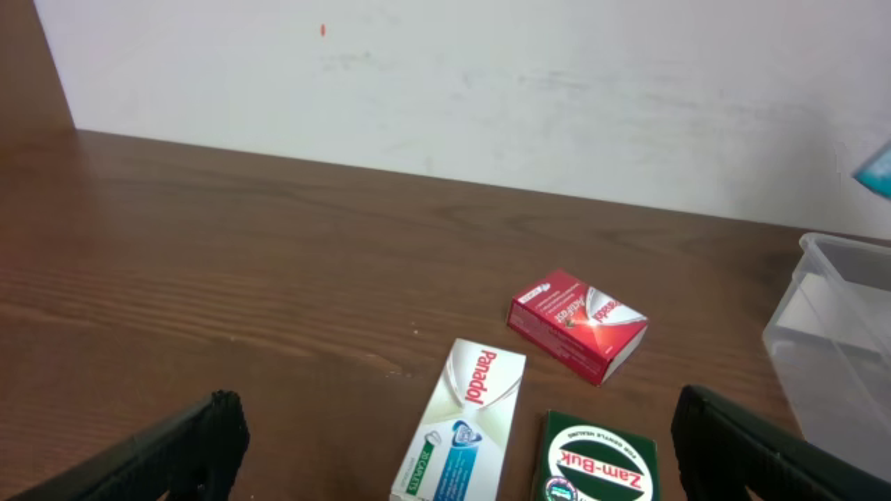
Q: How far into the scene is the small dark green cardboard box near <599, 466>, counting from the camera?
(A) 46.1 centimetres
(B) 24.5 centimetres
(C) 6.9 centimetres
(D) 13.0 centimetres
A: (B)
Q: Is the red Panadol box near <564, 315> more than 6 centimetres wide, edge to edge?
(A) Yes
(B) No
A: (A)
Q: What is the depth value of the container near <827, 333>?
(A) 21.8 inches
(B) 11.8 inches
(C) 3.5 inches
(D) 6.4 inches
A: (B)
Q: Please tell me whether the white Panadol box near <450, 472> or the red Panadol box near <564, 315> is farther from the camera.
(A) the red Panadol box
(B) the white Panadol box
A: (A)
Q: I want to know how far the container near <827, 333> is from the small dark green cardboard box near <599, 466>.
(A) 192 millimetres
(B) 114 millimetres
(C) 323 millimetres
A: (A)
